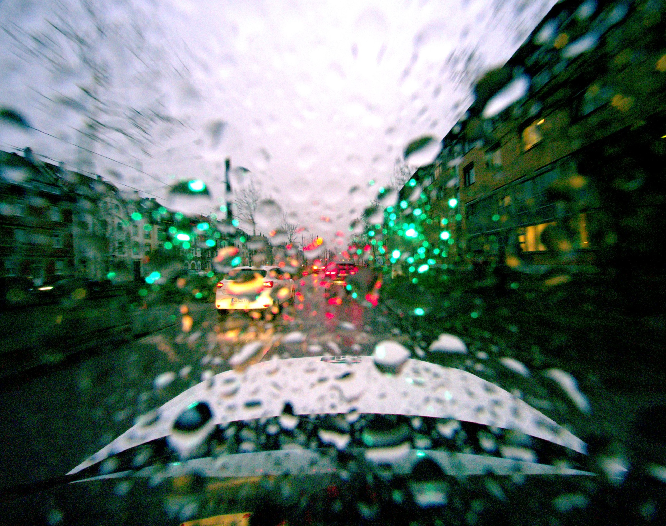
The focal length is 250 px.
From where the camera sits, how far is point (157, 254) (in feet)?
166

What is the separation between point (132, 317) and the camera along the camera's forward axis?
5.97 metres

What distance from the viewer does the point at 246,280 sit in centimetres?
660

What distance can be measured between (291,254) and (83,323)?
25.2 m

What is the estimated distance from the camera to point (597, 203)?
13171mm

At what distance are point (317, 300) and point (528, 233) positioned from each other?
15549 mm

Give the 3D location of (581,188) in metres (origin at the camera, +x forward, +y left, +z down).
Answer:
(13.29, -12.98, -3.87)

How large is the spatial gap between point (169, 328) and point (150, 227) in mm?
55685

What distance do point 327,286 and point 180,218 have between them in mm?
6329

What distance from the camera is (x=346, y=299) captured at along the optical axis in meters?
11.6

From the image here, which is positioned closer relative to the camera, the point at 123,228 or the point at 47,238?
the point at 47,238

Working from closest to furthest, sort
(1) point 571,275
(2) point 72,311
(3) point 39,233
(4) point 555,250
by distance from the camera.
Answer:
(2) point 72,311 → (1) point 571,275 → (4) point 555,250 → (3) point 39,233

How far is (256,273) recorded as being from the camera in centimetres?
675

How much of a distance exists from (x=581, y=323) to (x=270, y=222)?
1702 centimetres

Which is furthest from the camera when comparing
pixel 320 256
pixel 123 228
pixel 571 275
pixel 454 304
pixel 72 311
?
pixel 123 228

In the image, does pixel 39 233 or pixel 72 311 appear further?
pixel 39 233

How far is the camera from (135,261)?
45.6 metres

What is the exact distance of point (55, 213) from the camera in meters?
33.2

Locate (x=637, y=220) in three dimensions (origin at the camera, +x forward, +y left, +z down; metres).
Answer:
(13.14, -15.82, -2.12)

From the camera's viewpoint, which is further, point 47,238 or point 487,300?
point 47,238

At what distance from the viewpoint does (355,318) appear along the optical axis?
1133 cm

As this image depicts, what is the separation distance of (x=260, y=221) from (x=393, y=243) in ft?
31.0

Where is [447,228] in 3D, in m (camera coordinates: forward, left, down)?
(28.63, -12.65, -3.75)
